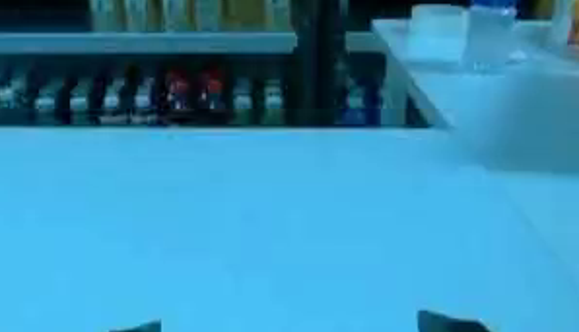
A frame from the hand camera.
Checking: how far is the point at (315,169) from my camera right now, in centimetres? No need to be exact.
Looks like 63 centimetres.
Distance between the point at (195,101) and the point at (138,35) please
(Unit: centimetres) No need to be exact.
It comes to 20 centimetres.
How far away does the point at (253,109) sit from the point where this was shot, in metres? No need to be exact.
Close to 1.48 metres.
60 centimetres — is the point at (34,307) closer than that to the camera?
Yep
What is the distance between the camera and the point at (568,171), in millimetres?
Roughly 653 millimetres.
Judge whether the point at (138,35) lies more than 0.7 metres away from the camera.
Yep
